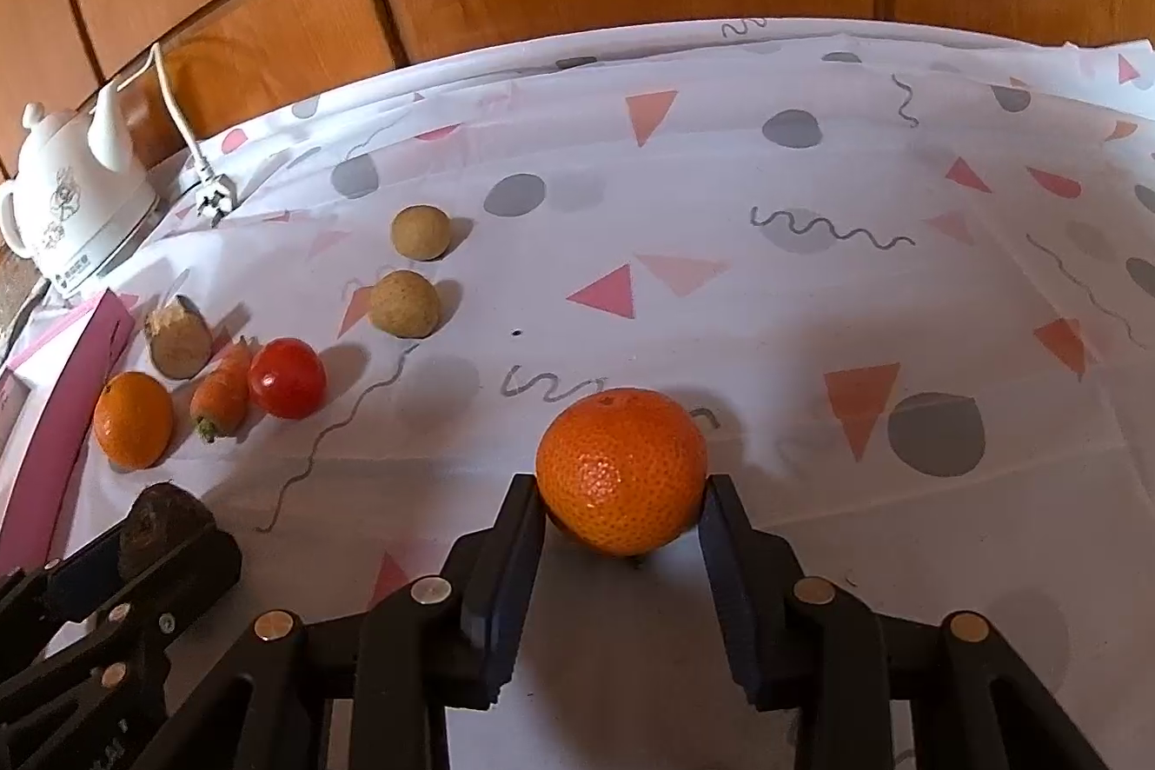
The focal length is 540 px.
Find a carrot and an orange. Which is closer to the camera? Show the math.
Carrot: at (223, 396), depth ≈ 15.9 cm
Orange: at (624, 459), depth ≈ 10.7 cm
Compare the depths: 10.7 < 15.9
Closer to the camera: orange
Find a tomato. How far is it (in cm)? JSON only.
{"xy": [286, 368], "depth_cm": 15.7}
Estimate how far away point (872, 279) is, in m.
0.178
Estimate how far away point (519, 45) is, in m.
0.348
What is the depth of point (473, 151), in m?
0.255
